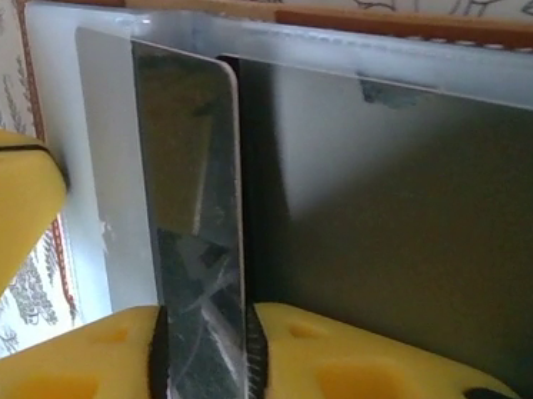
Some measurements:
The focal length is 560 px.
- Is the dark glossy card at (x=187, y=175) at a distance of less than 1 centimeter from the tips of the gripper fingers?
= no
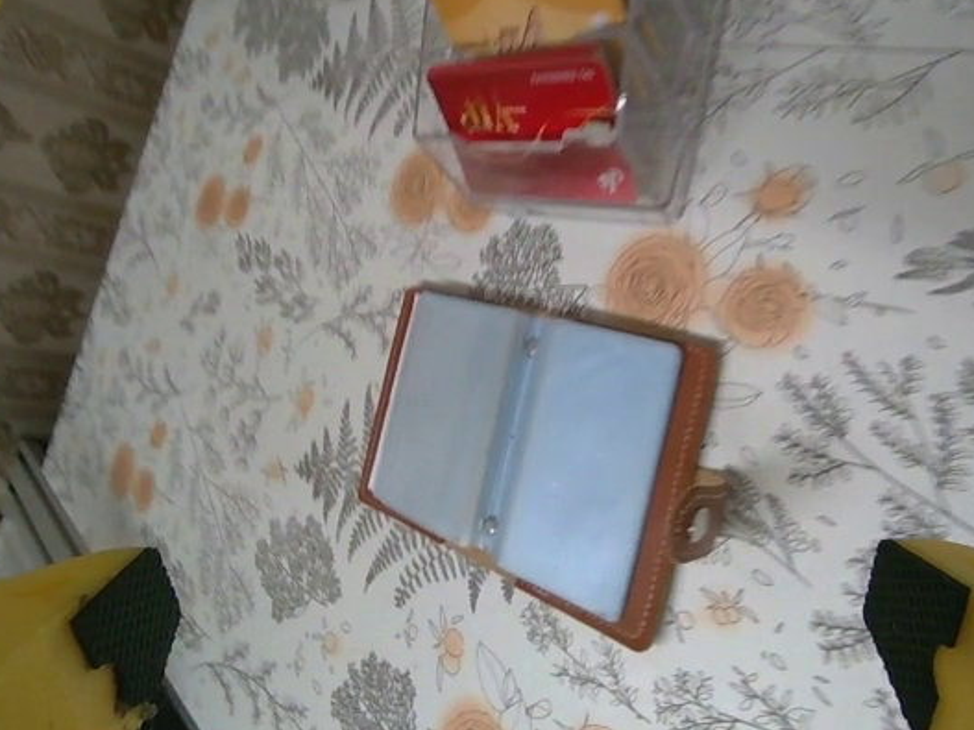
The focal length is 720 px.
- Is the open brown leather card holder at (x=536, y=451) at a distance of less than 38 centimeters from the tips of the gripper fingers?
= yes
